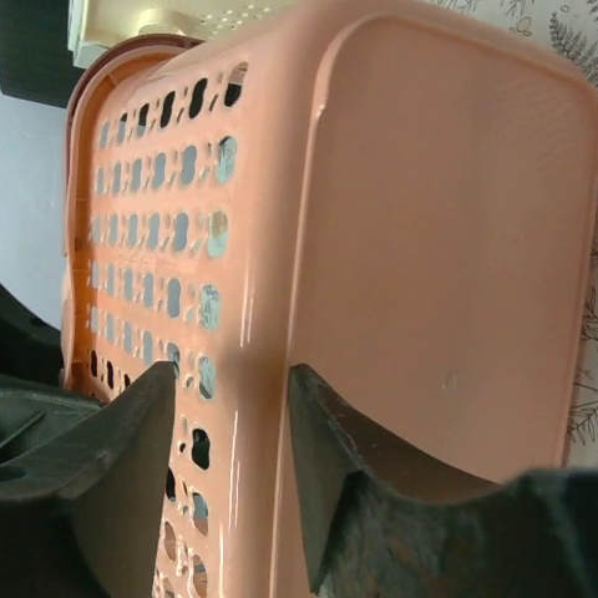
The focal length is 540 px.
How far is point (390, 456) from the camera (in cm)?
8.2
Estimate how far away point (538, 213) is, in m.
0.188
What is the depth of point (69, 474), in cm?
7.3
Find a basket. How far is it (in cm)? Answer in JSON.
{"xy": [335, 167], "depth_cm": 15.0}
